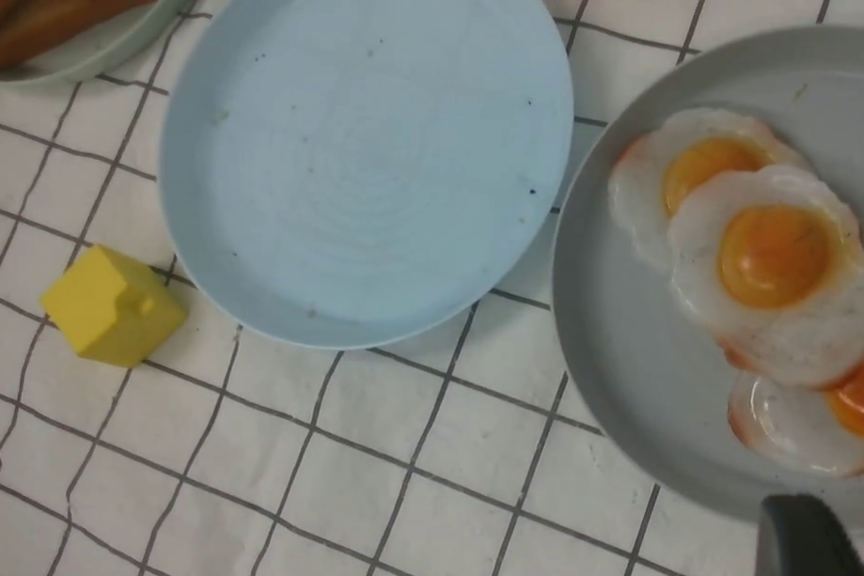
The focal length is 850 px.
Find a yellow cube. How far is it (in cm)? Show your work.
Pixel: (110, 303)
Edges: (71, 345), (151, 271)
Apparent size = sqrt((151 - 71)^2 + (345 - 271)^2) = 109 px
Real size: about 4.6 cm
Distance from the camera = focal length * real size / apparent size = 850 * 4.6 / 109 = 35.9 cm
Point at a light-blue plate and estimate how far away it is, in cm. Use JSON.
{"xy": [369, 128], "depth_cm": 37.8}
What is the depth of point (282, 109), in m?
0.389
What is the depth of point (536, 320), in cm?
34.5
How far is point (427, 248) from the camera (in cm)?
36.1
